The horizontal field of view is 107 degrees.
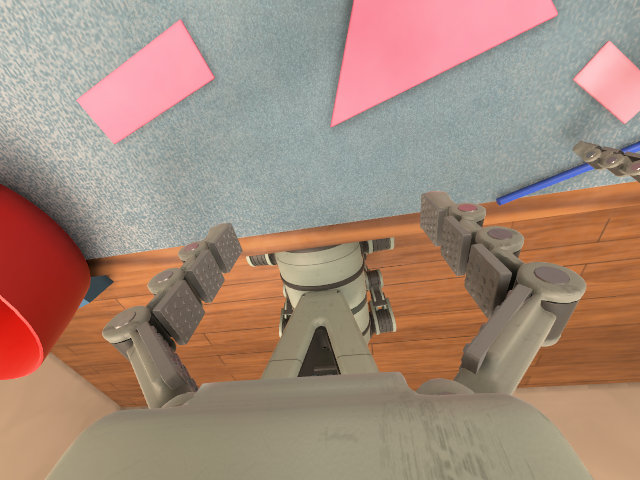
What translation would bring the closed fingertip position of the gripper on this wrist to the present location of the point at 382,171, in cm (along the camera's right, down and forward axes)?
(8.8, -8.9, 19.3)

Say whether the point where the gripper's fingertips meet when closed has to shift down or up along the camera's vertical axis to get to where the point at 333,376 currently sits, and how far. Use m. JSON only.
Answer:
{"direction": "down", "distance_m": 0.038}

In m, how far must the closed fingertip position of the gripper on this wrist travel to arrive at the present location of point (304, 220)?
0.242

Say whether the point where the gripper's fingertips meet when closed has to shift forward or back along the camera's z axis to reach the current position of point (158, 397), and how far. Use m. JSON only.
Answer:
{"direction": "back", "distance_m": 0.083}

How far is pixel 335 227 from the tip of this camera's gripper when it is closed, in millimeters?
263

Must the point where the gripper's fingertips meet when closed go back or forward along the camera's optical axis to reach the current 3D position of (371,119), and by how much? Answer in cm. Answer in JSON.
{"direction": "forward", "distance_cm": 15.8}

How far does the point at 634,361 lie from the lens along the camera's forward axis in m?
1.720

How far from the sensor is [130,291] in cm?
153.8

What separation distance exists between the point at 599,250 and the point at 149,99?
6.377 ft

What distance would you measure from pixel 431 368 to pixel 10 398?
310.7cm

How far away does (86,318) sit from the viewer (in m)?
1.701

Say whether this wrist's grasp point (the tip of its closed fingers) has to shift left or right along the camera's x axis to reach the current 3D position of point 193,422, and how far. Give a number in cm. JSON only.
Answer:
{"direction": "left", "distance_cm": 2.5}

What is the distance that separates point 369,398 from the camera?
41mm

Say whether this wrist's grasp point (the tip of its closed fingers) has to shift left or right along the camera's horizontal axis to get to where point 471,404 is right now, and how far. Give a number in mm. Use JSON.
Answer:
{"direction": "right", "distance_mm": 20}

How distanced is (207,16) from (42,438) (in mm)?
3124

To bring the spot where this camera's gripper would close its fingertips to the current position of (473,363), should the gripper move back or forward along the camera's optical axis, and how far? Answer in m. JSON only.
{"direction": "back", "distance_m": 0.093}

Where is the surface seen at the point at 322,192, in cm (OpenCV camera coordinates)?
(0.4, -7.3, 36.2)

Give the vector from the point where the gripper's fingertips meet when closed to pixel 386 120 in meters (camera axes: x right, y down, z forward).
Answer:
(0.084, -0.145, 0.158)

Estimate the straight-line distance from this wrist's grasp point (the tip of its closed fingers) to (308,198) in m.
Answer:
0.227

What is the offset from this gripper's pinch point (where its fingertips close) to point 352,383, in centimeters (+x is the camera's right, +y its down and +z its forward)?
(0.4, 3.8, -10.3)
